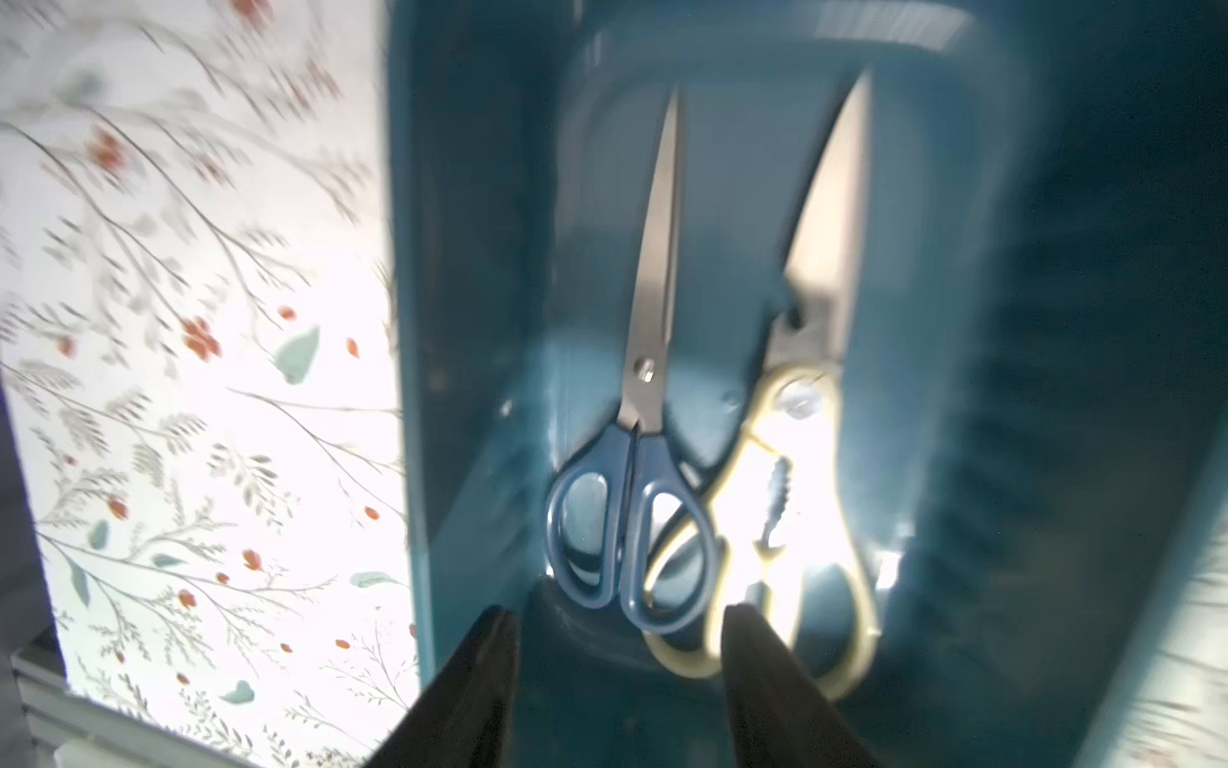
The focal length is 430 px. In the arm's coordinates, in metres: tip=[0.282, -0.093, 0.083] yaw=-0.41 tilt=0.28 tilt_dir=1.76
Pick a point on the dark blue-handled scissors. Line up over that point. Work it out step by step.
Dark blue-handled scissors: at (629, 457)
Going straight down, the gripper lands at: (640, 493)
Offset right in the image ≈ -0.005 m
Offset up in the image ≈ 0.011 m
Image right, in the arm's axes = (cos(yaw), sin(yaw)) = (cos(-0.41), sin(-0.41)) = (0.917, -0.399)
Image up, in the arm's axes = (-sin(yaw), cos(yaw)) = (0.399, 0.917)
Move = offset right × image right + offset up × image up = -0.005 × (0.917, -0.399) + 0.011 × (0.399, 0.917) = (0.000, 0.012) m
New position = tip + move = (0.282, -0.093) + (0.000, 0.012) = (0.282, -0.081) m
Length of the move = √(0.000² + 0.012²) = 0.012 m
Lined up already (within 0.02 m)? 0.012 < 0.02, so yes
